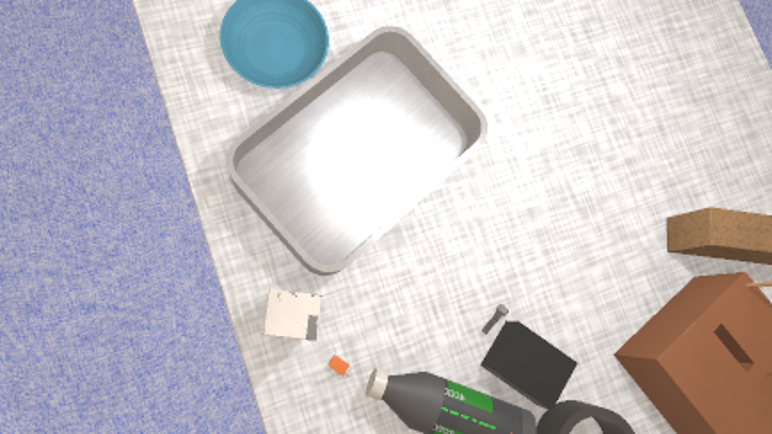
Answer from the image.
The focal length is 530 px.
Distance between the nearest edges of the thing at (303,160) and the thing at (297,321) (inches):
1.1
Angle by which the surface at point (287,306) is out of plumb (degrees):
90
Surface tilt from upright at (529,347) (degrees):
90
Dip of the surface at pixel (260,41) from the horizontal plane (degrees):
0
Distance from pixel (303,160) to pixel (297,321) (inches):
8.8
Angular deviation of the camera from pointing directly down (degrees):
16
